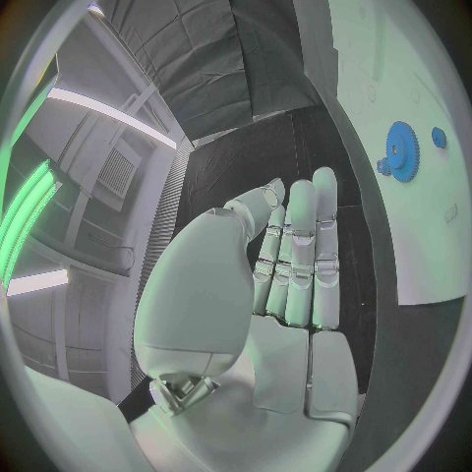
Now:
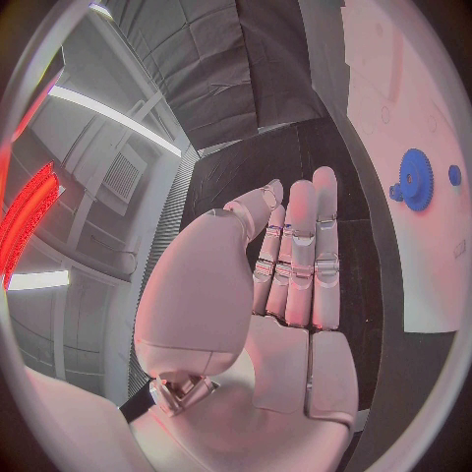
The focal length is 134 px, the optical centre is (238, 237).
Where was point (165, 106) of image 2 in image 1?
[159, 98]
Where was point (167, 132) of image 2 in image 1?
[161, 124]
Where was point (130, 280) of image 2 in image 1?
[128, 275]
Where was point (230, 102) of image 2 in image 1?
[224, 92]
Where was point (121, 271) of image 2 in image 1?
[119, 267]
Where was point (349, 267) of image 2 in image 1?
[344, 253]
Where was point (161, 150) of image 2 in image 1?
[156, 143]
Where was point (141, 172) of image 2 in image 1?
[136, 166]
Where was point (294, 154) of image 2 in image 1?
[289, 142]
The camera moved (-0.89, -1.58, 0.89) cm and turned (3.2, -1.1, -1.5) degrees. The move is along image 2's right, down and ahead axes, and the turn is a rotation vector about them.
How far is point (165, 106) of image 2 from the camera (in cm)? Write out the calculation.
In image 1: (159, 98)
Lens distortion: too large to triangulate
Estimated depth ≈ 209.2 cm
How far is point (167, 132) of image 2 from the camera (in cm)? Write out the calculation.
In image 1: (161, 124)
Lens distortion: too large to triangulate
Estimated depth ≈ 220.9 cm
